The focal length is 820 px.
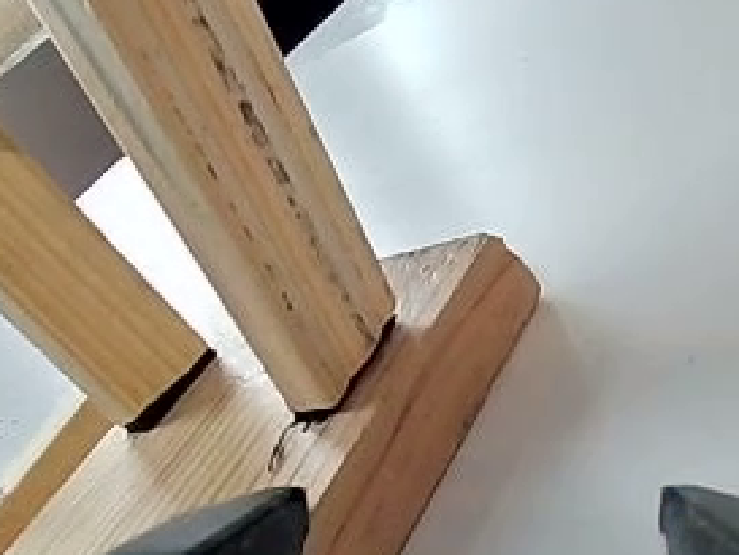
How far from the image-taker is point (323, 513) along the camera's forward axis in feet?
0.565

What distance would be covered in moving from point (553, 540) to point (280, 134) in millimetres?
103

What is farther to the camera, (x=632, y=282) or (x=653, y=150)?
(x=653, y=150)

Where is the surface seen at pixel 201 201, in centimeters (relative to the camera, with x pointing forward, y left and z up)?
(17.8, 3.2, 1.4)

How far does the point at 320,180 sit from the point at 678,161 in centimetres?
10.9

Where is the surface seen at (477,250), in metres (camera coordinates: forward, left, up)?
(0.224, -0.029, 0.007)

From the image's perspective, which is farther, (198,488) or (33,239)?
(33,239)

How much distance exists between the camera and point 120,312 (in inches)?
10.70

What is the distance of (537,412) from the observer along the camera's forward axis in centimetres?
18.7

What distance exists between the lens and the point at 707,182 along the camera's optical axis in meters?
0.220

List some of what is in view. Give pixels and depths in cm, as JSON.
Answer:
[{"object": "board", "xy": [163, 477], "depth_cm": 23.0}]

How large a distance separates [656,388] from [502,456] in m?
0.039

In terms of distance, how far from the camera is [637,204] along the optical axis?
9.27 inches

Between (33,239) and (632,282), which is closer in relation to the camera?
(632,282)

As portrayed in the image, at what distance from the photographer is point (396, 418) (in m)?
0.191

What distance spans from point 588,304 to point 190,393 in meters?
0.132

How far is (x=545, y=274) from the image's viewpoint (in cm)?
23.7

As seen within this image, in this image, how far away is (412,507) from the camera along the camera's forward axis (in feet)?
0.606
